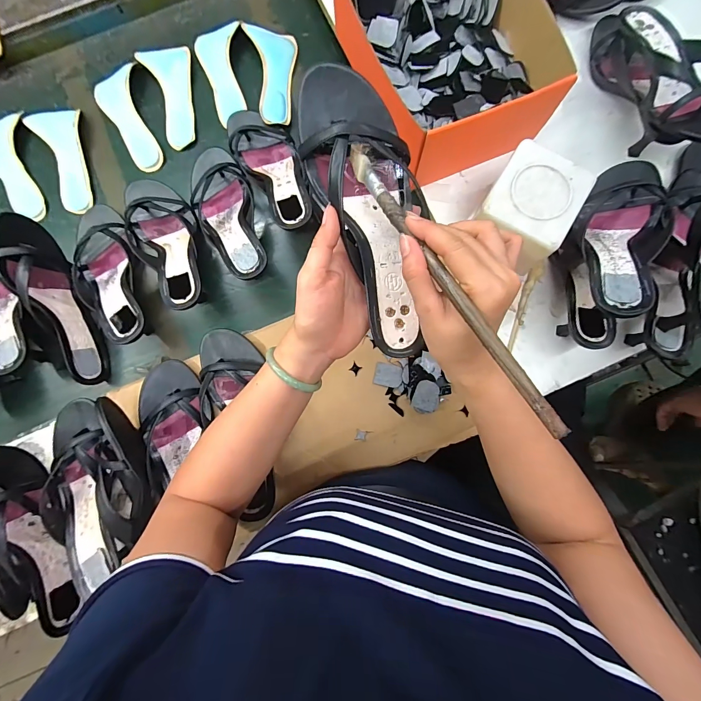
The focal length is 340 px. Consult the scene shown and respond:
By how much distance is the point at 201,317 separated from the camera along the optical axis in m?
0.517

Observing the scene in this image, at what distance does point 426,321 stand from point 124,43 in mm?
741

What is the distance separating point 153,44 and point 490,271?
717mm

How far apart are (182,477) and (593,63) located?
0.789 m

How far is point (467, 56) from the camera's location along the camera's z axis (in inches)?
17.91

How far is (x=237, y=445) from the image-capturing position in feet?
1.037

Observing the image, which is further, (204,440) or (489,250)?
(204,440)

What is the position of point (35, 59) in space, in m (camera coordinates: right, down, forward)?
(-0.536, -0.495, 0.579)

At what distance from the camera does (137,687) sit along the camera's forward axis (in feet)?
0.514

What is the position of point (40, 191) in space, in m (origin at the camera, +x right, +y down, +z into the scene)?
(-0.491, -0.252, 0.539)

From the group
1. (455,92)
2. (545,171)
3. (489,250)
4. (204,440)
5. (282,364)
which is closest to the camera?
(489,250)

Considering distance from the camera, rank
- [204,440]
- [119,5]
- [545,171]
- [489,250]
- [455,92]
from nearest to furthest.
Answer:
1. [489,250]
2. [204,440]
3. [545,171]
4. [455,92]
5. [119,5]

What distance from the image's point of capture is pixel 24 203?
53.5 cm

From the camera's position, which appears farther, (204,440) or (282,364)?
(204,440)

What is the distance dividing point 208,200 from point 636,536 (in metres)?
0.869

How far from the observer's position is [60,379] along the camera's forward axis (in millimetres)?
505

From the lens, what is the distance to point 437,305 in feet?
0.818

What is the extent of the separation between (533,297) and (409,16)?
419 millimetres

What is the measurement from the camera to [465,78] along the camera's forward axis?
453mm

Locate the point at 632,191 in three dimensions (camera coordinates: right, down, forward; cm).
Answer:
(35.6, -20.1, 42.9)

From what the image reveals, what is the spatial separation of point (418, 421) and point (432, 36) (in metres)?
0.530

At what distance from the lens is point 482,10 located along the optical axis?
47.6cm

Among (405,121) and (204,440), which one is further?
(405,121)
